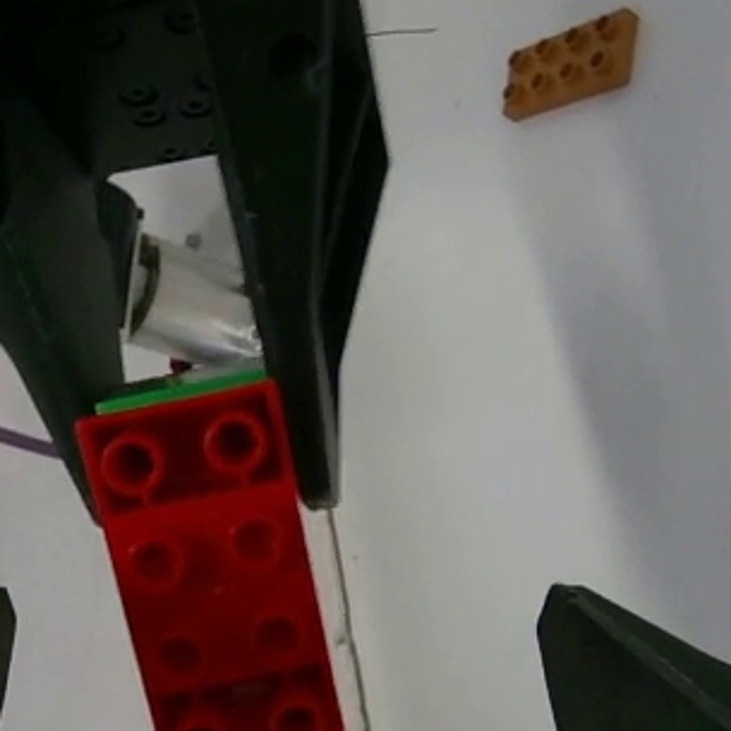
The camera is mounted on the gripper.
how big is the small orange brick lengthwise
(in cm) Format: JSON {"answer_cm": 6.0}
What's the distance to the small orange brick from the camera position, in cm? Format: JSON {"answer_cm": 41.0}
